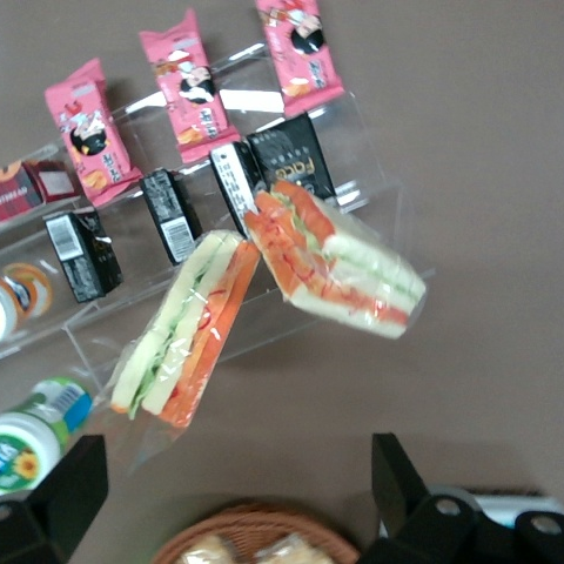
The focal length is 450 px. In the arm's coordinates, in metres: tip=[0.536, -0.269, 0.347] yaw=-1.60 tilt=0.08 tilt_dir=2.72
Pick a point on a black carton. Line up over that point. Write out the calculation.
Black carton: at (293, 154)
Going straight down, the gripper lands at: (274, 265)
Gap right in the picture ≈ 0.021 m
Gap up in the picture ≈ 0.110 m
Picture right, in the arm's axes = (cos(yaw), sin(yaw)) = (cos(-1.60), sin(-1.60)) = (-0.029, -1.000)
Picture up, in the arm's axes = (-sin(yaw), cos(yaw)) = (1.000, -0.029)
Move = gap right × picture right + gap up × picture up = 0.021 × (-0.029, -1.000) + 0.110 × (1.000, -0.029) = (0.109, -0.024) m
Target = tip + move = (0.536, -0.269) + (0.109, -0.024) = (0.645, -0.293) m
Length of the move = √(0.109² + (-0.024)²) = 0.112 m
Already lined up (within 0.02 m)? 0.112 ≥ 0.02, so no
